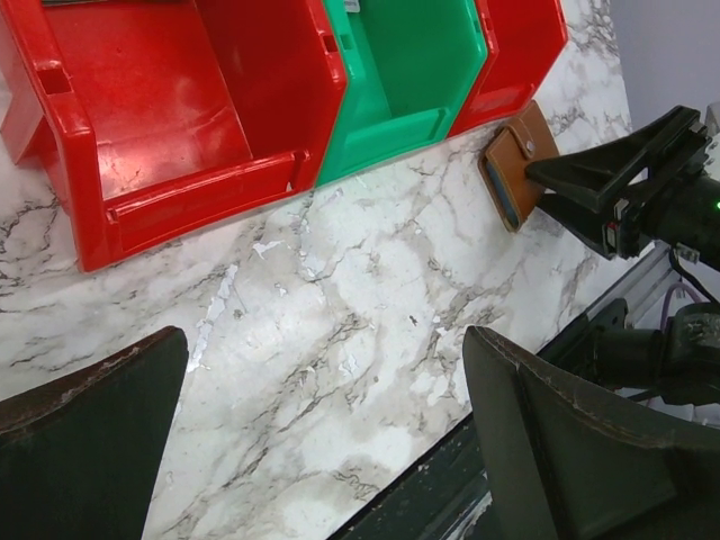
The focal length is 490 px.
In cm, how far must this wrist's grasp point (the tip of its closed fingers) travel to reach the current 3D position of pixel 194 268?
12.1

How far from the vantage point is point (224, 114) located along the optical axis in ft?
0.85

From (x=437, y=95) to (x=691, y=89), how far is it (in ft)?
1.72

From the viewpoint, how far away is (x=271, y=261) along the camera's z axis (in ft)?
0.90

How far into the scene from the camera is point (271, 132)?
249mm

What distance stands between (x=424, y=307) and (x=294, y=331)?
4.55 inches

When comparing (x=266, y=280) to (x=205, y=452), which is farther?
(x=266, y=280)

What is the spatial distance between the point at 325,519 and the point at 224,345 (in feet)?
0.41

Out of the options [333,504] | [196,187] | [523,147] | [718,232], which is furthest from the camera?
[523,147]

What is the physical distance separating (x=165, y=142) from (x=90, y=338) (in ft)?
0.32

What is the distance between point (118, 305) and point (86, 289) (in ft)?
0.05

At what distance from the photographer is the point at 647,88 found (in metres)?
0.68

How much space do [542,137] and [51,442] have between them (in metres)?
0.47

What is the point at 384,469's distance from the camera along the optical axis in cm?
32.1

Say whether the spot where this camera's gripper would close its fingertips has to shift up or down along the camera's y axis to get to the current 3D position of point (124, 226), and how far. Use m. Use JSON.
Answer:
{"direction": "up", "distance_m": 0.037}

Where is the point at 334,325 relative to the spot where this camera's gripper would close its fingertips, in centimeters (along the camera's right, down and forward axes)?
(-0.6, 1.4, 15.2)

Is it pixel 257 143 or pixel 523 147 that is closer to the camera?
pixel 257 143

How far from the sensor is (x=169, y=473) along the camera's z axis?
227 mm

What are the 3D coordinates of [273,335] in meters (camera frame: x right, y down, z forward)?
(-0.048, 0.037, 0.271)

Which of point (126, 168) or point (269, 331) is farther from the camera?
point (269, 331)

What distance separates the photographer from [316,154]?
9.37 inches

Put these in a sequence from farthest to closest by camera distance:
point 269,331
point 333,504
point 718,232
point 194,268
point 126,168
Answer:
point 718,232 → point 333,504 → point 269,331 → point 194,268 → point 126,168

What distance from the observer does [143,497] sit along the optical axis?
0.12 metres

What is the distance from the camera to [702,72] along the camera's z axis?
0.63 metres

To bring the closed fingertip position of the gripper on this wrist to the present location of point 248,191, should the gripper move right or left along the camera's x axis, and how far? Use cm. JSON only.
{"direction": "left", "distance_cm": 4.2}

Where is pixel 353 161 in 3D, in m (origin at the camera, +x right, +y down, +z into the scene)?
(-0.004, -0.061, 0.273)

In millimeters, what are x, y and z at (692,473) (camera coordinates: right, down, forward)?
(37, 22, 54)
